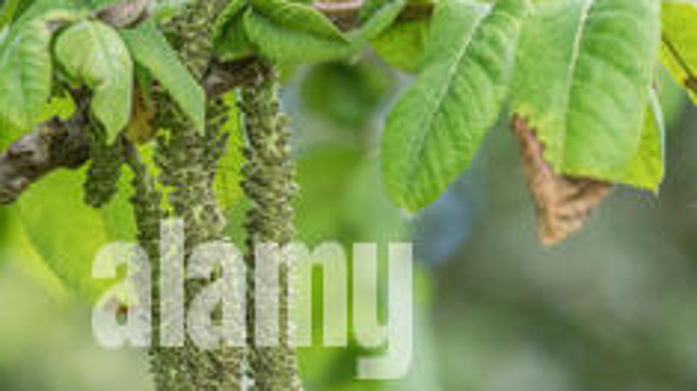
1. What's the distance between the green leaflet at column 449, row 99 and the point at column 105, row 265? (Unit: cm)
19.7
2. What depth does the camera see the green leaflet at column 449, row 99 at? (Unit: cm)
68.6
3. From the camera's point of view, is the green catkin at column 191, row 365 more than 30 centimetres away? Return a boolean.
true
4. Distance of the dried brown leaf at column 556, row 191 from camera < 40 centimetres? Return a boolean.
false
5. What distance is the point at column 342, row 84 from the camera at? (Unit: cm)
129.9
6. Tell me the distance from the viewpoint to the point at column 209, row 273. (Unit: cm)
69.2
